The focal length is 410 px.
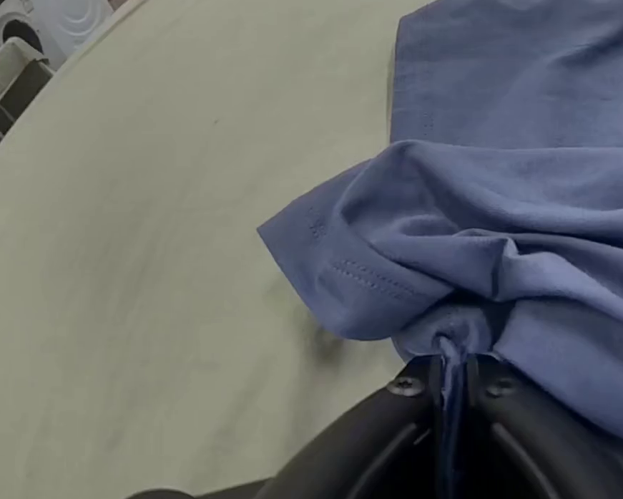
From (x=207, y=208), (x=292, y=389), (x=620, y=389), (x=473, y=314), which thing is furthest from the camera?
(x=207, y=208)

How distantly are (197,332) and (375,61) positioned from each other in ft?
0.615

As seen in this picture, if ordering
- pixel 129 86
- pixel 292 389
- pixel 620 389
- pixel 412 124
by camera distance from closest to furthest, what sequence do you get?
pixel 620 389, pixel 292 389, pixel 412 124, pixel 129 86

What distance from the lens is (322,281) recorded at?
0.141m

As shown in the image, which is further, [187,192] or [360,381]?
[187,192]

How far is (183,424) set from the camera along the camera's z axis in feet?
0.524

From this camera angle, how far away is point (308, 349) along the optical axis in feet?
0.500

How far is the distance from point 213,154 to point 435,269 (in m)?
0.180

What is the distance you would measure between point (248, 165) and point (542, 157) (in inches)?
6.21

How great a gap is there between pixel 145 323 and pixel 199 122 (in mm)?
153

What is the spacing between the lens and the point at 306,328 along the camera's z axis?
0.514 feet

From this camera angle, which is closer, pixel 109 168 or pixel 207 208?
pixel 207 208

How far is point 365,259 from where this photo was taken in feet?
0.433

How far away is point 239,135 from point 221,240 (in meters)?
0.080

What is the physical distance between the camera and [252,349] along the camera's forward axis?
163 millimetres

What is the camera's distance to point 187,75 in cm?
35.5

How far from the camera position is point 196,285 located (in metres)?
0.197

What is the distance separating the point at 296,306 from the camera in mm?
164

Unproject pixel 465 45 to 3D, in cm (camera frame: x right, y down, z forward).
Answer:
(8.2, -11.5, 19.6)

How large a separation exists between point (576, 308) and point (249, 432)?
120 millimetres

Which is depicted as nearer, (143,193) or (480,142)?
(480,142)

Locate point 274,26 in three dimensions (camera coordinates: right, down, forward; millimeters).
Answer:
(-45, -198, 340)

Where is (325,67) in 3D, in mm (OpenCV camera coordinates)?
(5, -121, 258)
